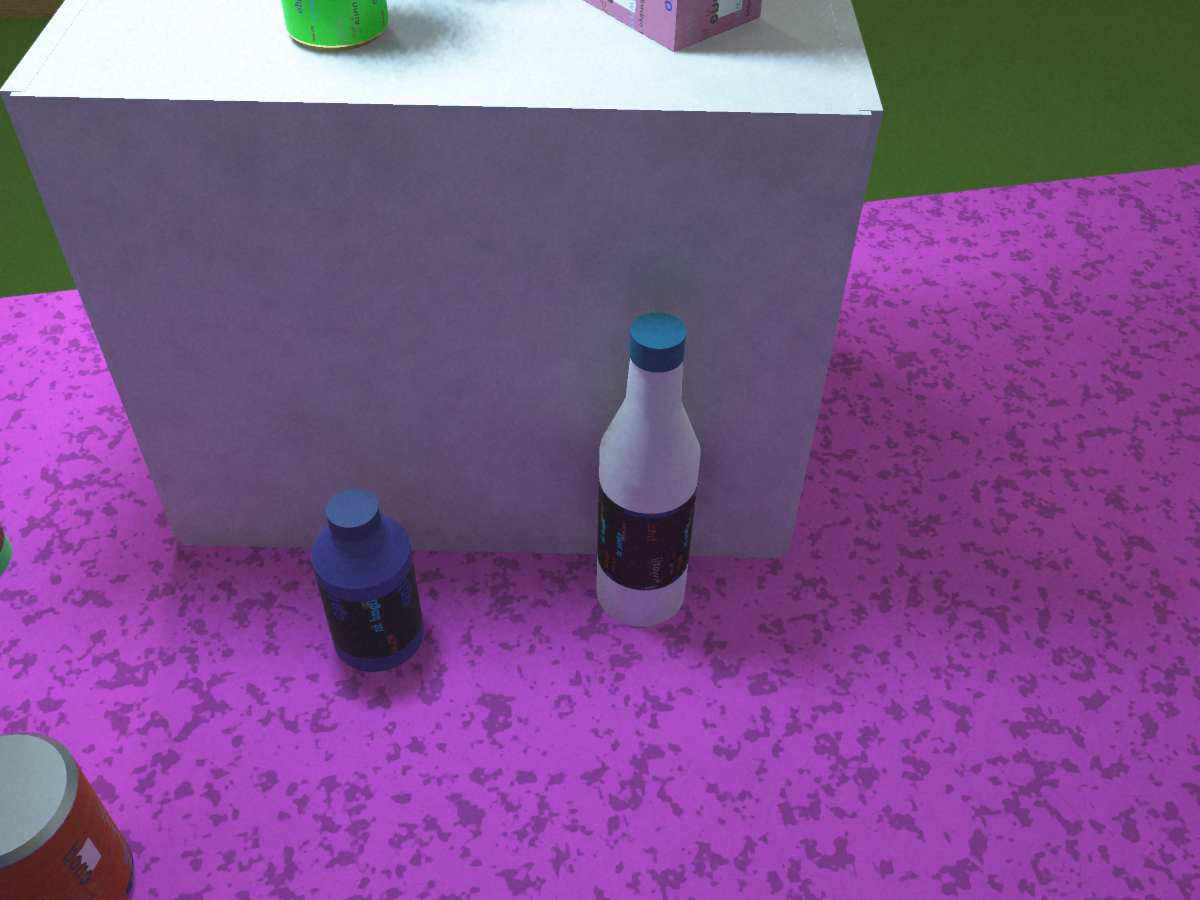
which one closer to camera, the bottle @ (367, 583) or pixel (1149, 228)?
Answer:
The bottle @ (367, 583).
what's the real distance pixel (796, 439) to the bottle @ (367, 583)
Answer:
27.6 cm.
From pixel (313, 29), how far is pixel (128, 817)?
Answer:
45.1 cm.
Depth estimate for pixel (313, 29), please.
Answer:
58.4 cm.
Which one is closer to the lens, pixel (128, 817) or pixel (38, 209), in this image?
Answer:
Pixel (128, 817).
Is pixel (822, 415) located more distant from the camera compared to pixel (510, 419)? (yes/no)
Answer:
Yes.
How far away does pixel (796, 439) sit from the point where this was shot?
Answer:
72.4 cm.
